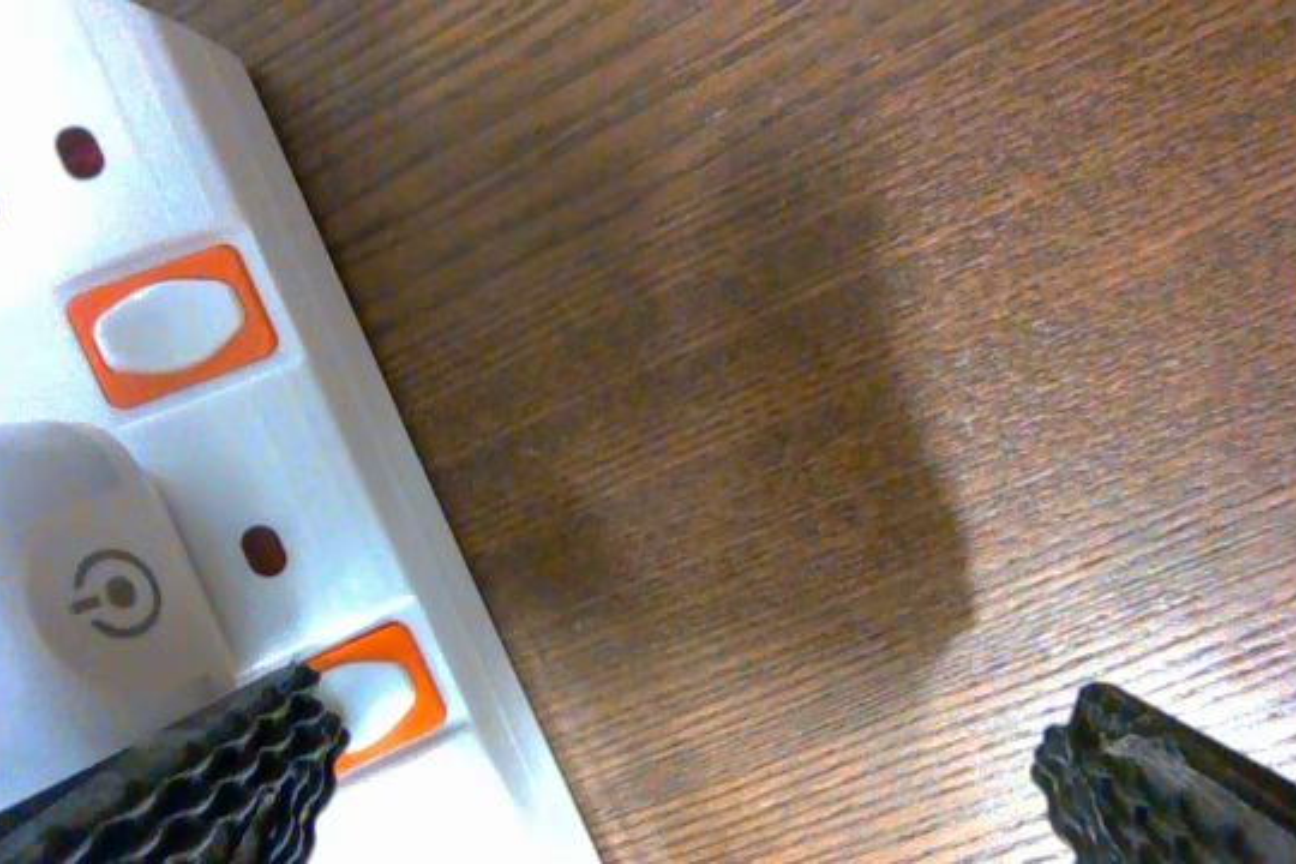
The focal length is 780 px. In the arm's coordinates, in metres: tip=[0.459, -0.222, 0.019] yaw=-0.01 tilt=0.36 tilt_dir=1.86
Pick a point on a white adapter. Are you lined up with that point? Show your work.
White adapter: pixel (58, 577)
Going straight down, the gripper lands at: (716, 639)
Error right in the picture ≈ -0.059 m
Error up in the picture ≈ 0.021 m
Picture right, in the arm's axes = (cos(yaw), sin(yaw)) = (cos(-0.01), sin(-0.01)) = (1.000, -0.010)
Picture up, in the arm's axes = (-sin(yaw), cos(yaw)) = (0.010, 1.000)
Move = error right × picture right + error up × picture up = -0.059 × (1.000, -0.010) + 0.021 × (0.010, 1.000) = (-0.059, 0.022) m
New position = tip + move = (0.459, -0.222) + (-0.059, 0.022) = (0.400, -0.200) m
Length of the move = √((-0.059)² + 0.022²) = 0.063 m
Lined up (within 0.02 m)? 0.063 ≥ 0.02, so no
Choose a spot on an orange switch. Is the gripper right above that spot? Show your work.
Orange switch: pixel (382, 687)
Going straight down, the gripper lands at: (716, 639)
Error right in the picture ≈ -0.042 m
Error up in the picture ≈ 0.000 m
Picture right, in the arm's axes = (cos(yaw), sin(yaw)) = (cos(-0.01), sin(-0.01)) = (1.000, -0.010)
Picture up, in the arm's axes = (-sin(yaw), cos(yaw)) = (0.010, 1.000)
Move = error right × picture right + error up × picture up = -0.042 × (1.000, -0.010) + 0.000 × (0.010, 1.000) = (-0.042, 0.000) m
New position = tip + move = (0.459, -0.222) + (-0.042, 0.000) = (0.417, -0.222) m
Length of the move = √((-0.042)² + 0.000²) = 0.042 m
Lined up (within 0.02 m)? 0.042 ≥ 0.02, so no
